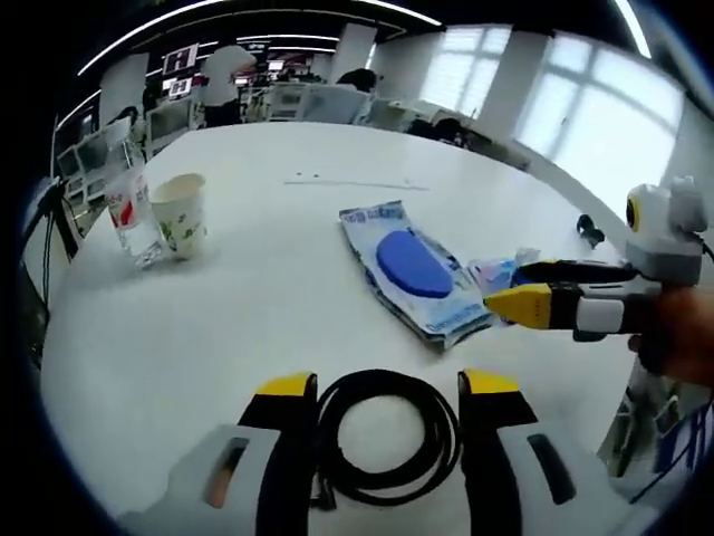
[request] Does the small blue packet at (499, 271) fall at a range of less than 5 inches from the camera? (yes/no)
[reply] No.
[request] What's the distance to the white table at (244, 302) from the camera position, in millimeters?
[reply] It's about 197 millimeters away.
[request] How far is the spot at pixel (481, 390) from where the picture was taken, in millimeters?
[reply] 87 millimeters.
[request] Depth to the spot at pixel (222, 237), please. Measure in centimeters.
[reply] 24.4 centimeters, roughly.
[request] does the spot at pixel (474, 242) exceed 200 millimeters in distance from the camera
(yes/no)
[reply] Yes.
